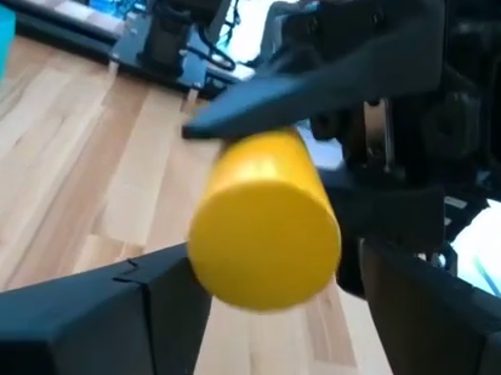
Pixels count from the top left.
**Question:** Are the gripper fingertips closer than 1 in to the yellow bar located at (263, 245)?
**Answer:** No.

